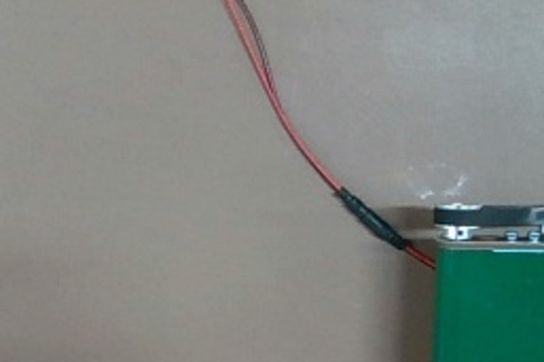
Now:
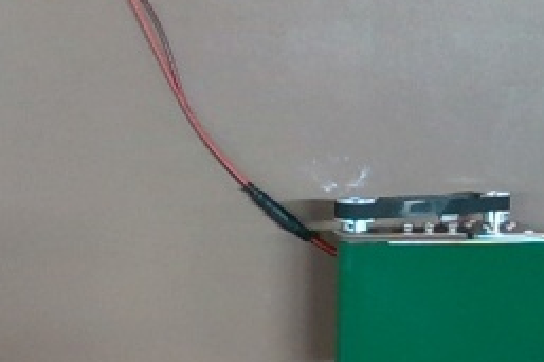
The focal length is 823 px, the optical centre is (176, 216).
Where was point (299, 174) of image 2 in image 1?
[394, 181]
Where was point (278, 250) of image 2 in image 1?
[371, 259]
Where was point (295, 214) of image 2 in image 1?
[389, 222]
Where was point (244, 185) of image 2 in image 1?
[337, 190]
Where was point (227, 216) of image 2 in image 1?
[318, 222]
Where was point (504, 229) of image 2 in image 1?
out of view
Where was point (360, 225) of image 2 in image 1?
[463, 232]
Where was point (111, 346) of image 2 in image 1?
[195, 352]
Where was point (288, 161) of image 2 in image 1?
[383, 167]
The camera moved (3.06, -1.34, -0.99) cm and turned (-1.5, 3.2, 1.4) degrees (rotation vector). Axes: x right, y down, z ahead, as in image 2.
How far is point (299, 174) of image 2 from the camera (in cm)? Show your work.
Same point in image 1: (394, 181)
Lens distortion: small
Corrected for the turn = (394, 181) rotated by (1.5, -3.2, -1.4) degrees = (345, 155)
Shift in x = 345 − 299 = 46 px
Pixels from centre = 345 − 176 = 169 px
Depth = (focal length × move right − pixels from centre × move ahead) ÷ shift = (823 × 3.06 − 169 × (-0.99)) ÷ 46 = (2518.38 − (-167.31)) ÷ 46 = 2685.69 ÷ 46 = 58.4 cm
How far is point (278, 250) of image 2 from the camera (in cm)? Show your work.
Same point in image 1: (371, 259)
Lens distortion: small
Corrected for the turn = (371, 259) rotated by (1.5, -3.2, -1.4) degrees = (324, 233)
Shift in x = 324 − 278 = 46 px
Pixels from centre = 324 − 176 = 148 px
Depth = (focal length × move right − pixels from centre × move ahead) ÷ shift = (823 × 3.06 − 148 × (-0.99)) ÷ 46 = (2518.38 − (-146.52)) ÷ 46 = 2664.9 ÷ 46 = 57.9 cm
